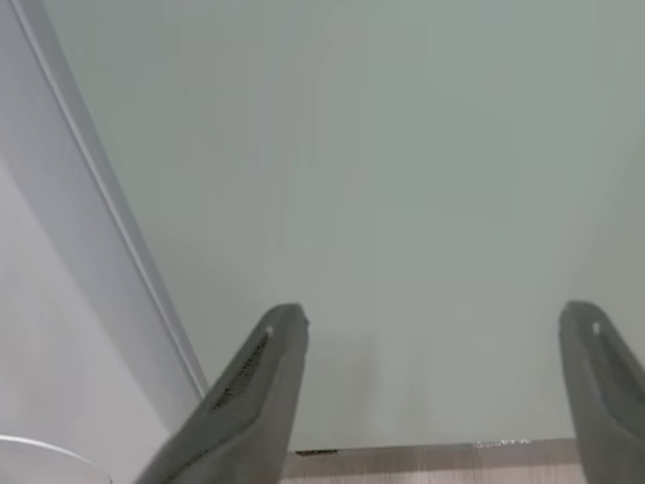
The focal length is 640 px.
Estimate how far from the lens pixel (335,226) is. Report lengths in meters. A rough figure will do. 0.30
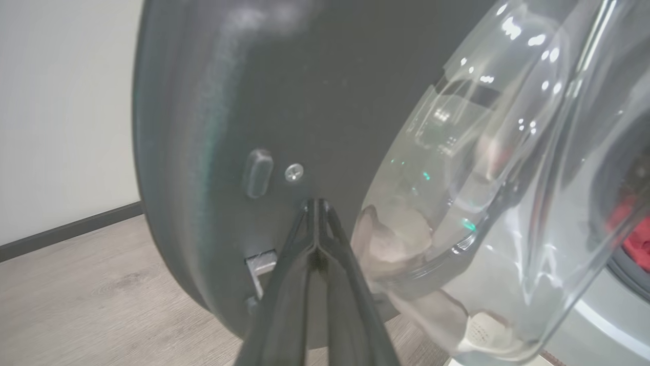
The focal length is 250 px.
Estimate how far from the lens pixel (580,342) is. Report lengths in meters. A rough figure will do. 0.40
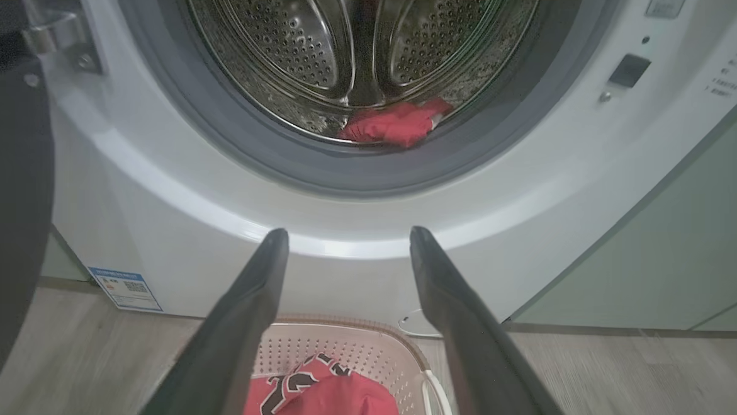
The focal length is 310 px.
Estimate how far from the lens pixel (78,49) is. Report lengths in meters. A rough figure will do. 0.21
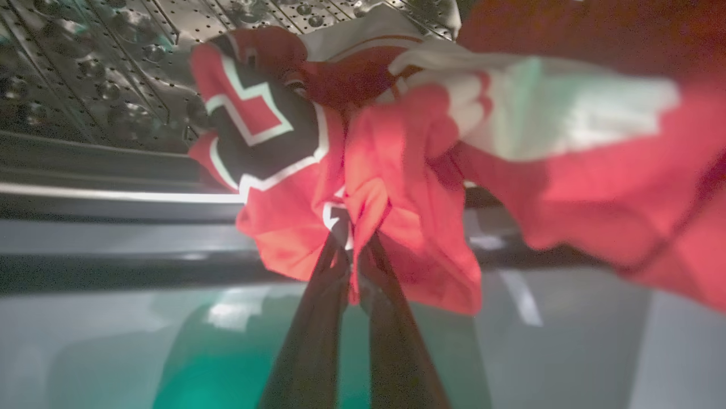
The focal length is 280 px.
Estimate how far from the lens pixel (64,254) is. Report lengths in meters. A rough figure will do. 0.12
